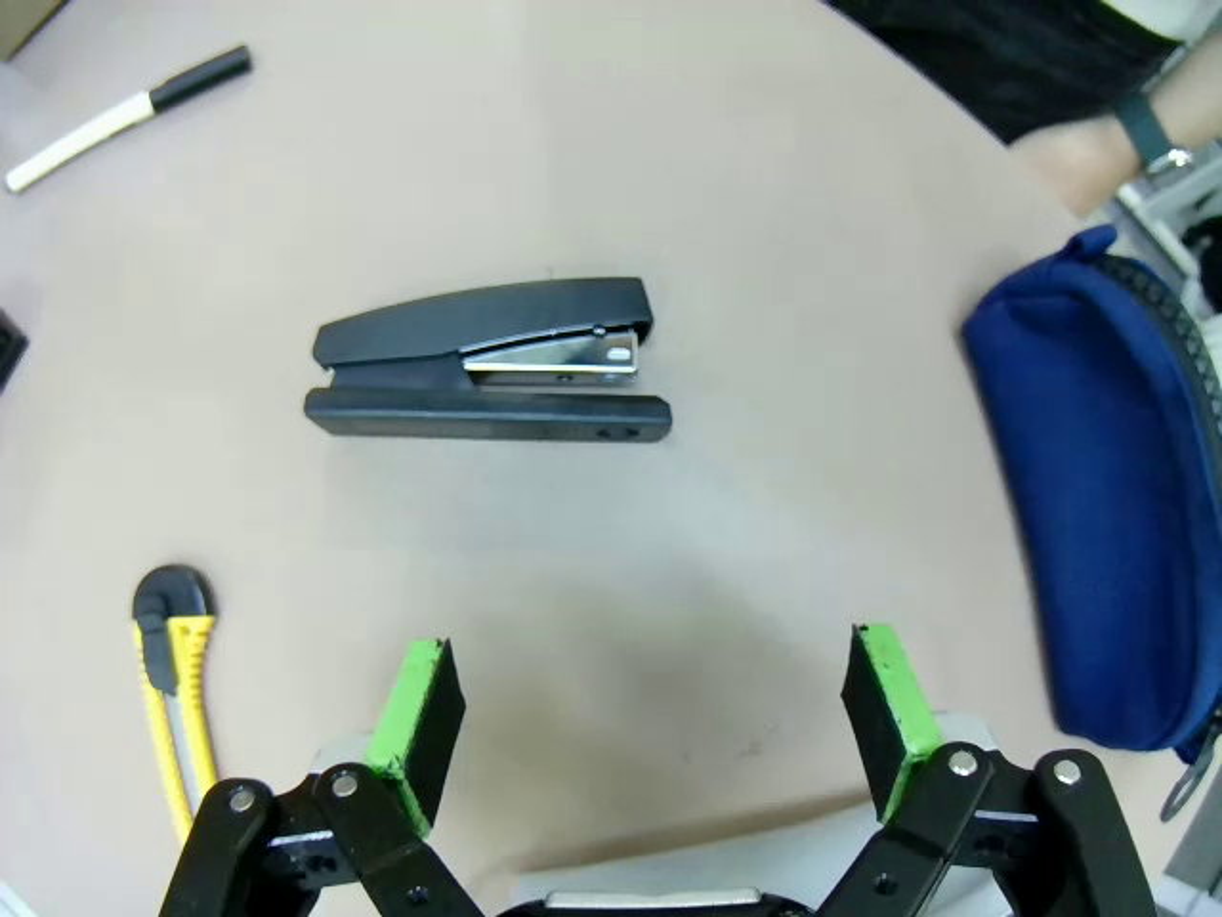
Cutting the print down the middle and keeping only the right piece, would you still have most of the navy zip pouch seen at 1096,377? yes
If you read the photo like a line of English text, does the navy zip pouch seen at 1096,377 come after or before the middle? after
